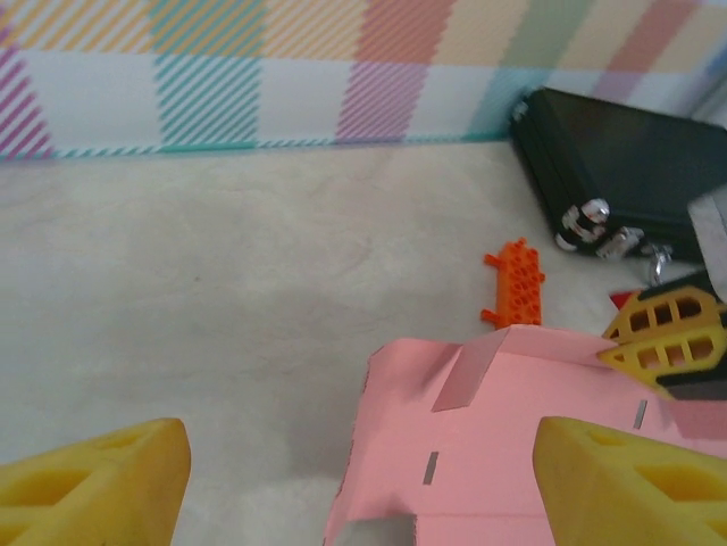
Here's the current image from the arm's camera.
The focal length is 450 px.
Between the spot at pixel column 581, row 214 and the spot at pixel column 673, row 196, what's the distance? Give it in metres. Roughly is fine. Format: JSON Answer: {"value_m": 0.11}
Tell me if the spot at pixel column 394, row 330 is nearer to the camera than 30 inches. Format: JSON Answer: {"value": true}
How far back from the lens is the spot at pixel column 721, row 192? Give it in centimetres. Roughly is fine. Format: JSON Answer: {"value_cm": 15}
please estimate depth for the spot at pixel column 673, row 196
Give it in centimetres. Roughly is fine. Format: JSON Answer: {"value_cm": 44}
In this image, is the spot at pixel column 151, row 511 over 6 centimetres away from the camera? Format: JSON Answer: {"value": true}
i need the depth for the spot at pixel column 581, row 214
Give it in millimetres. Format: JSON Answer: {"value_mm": 418}
